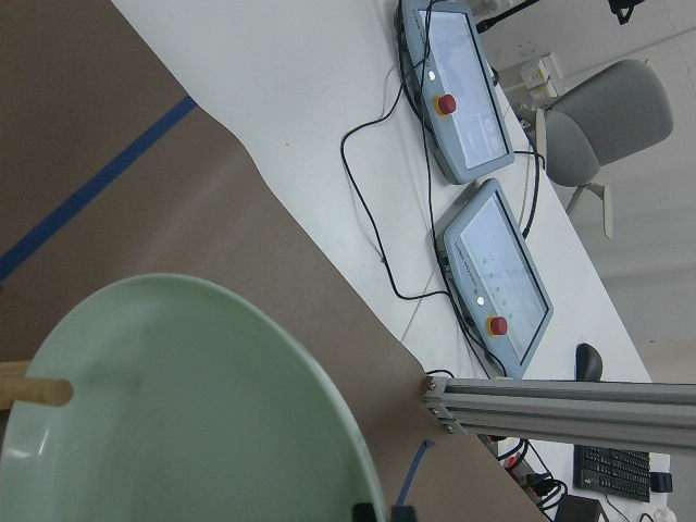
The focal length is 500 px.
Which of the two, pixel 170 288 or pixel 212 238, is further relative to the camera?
pixel 212 238

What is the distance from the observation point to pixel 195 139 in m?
0.40

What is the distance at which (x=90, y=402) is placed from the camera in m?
0.21

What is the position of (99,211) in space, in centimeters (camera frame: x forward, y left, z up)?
(34.0, 16.7, 3.5)

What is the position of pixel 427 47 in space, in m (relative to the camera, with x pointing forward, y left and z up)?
(0.775, -0.123, 0.332)

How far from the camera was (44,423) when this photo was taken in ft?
0.70

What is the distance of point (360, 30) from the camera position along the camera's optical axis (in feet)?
2.39

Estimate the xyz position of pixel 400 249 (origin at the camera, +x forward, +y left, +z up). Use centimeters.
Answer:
(71.2, -7.4, 1.9)

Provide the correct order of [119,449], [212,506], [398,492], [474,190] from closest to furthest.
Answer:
[212,506] < [119,449] < [398,492] < [474,190]

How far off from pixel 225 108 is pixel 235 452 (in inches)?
17.12

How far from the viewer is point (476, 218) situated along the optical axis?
818 mm

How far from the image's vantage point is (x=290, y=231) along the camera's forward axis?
453 millimetres

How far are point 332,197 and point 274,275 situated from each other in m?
0.23

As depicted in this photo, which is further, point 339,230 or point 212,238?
point 339,230

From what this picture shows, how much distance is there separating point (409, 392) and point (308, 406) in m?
0.38

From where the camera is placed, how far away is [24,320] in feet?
0.98

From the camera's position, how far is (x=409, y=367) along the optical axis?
0.55 meters

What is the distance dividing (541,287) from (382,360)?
524 millimetres

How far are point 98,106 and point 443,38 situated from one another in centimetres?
61.6

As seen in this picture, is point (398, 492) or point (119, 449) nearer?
point (119, 449)

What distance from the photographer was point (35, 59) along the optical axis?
325 millimetres

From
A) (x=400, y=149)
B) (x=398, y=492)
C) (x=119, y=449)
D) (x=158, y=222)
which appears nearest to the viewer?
(x=119, y=449)

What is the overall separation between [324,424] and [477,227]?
0.69 metres
